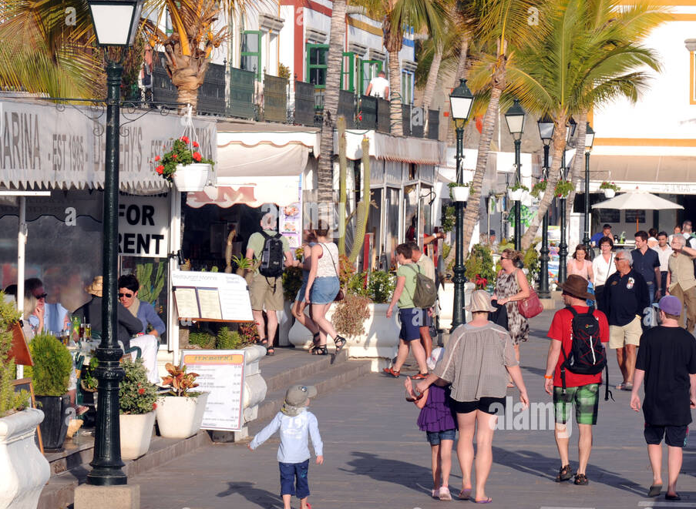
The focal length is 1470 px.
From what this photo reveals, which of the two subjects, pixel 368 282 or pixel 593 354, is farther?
pixel 368 282

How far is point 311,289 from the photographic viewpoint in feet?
67.8

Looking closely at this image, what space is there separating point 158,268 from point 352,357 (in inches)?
185

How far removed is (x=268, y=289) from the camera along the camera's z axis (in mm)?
21054

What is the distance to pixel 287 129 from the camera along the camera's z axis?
74.1 ft

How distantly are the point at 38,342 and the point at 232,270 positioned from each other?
463 inches

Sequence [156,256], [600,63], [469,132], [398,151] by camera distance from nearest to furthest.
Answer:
[156,256] < [398,151] < [600,63] < [469,132]

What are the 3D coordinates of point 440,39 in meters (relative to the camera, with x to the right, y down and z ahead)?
(2.30, -5.36, 36.83)

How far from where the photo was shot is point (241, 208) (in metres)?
26.6

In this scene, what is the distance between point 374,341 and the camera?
21882 millimetres

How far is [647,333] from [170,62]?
26.9 feet

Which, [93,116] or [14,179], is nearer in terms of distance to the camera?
[14,179]

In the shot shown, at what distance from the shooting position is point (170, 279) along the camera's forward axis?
18.0 meters

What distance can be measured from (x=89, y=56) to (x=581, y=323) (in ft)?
36.5

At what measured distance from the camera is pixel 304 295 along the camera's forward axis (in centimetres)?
2099

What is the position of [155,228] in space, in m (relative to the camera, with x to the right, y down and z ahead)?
(-2.38, -0.32, 18.19)

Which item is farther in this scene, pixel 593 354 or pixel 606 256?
pixel 606 256

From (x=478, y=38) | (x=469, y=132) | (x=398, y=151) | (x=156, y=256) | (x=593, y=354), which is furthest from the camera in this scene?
(x=469, y=132)

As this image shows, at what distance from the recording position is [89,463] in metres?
11.9

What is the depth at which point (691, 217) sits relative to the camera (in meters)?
51.4

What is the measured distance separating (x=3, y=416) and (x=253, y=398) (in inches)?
225

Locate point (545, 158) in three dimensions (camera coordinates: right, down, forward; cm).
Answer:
(526, -257, 3952)

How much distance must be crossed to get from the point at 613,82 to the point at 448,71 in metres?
10.0
